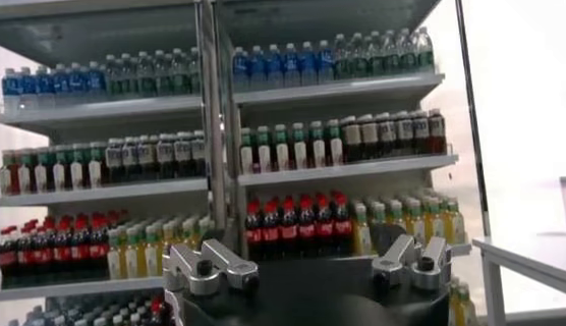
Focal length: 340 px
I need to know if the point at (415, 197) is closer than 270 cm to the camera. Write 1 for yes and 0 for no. 1
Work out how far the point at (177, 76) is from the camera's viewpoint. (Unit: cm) 139.8 cm or so.
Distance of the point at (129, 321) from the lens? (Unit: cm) Roughly 131.2 cm.
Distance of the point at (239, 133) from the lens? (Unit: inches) It's about 55.0 in away.
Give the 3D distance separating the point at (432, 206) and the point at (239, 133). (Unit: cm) Approximately 81.9 cm.
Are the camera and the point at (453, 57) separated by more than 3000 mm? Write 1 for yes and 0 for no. 0
